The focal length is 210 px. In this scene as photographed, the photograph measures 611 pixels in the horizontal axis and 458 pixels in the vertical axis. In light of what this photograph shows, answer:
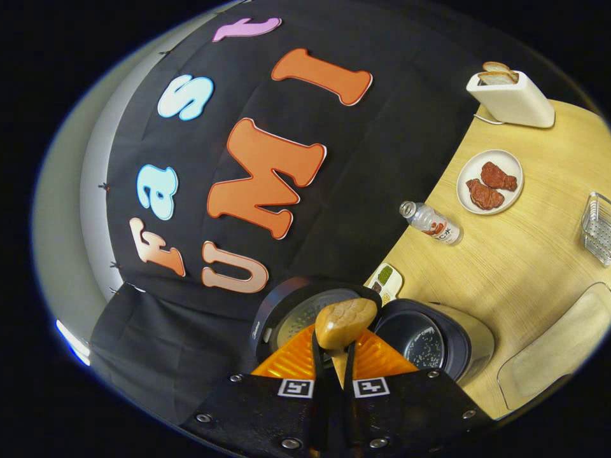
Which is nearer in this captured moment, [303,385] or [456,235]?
[303,385]

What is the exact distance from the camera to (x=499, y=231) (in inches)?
11.84

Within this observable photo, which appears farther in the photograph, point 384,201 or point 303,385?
point 384,201

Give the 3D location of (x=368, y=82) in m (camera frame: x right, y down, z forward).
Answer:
(0.172, -0.518, 0.443)

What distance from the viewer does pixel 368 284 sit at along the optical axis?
31.26 inches

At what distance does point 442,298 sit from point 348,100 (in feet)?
2.27

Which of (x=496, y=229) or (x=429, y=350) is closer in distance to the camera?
(x=429, y=350)

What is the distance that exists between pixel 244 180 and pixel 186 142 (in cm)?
28.2

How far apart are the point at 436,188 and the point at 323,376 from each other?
0.73m

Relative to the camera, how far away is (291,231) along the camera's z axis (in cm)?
72.5

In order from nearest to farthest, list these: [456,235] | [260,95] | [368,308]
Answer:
1. [368,308]
2. [456,235]
3. [260,95]

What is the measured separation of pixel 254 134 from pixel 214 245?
503 mm

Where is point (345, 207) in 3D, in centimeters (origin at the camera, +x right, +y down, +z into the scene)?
(13.5, -8.2, 66.9)

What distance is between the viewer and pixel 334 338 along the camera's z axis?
9.7 centimetres

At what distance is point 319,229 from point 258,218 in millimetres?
218

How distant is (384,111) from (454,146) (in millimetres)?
302

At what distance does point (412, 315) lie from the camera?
0.30 m

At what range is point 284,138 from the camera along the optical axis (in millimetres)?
554

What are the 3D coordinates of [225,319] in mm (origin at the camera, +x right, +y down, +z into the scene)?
(-464, 562, 970)

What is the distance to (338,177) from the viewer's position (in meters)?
0.62

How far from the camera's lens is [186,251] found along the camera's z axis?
791mm

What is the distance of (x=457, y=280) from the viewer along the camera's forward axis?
0.38m

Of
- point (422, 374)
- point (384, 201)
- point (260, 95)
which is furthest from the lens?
point (384, 201)
